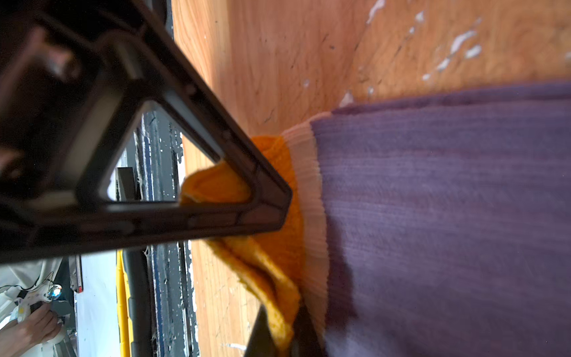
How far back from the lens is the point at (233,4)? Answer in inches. 4.7in
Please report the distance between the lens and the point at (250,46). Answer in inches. 4.5in
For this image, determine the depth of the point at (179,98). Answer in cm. 6.2cm
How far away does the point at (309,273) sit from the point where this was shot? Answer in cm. 9.0cm
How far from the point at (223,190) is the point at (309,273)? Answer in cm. 4.6cm
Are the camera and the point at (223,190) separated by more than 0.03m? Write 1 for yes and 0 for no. 1
